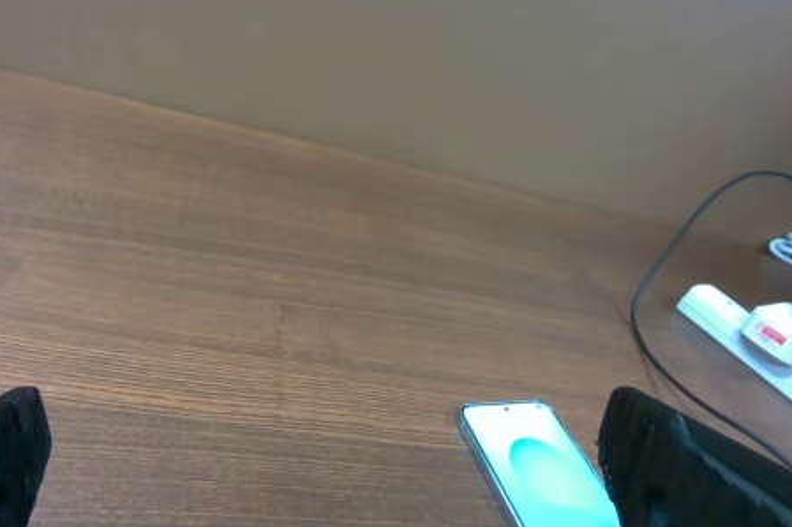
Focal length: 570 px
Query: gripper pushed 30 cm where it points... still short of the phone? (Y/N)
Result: N
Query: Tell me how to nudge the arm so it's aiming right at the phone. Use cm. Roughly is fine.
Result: right 12 cm; down 20 cm
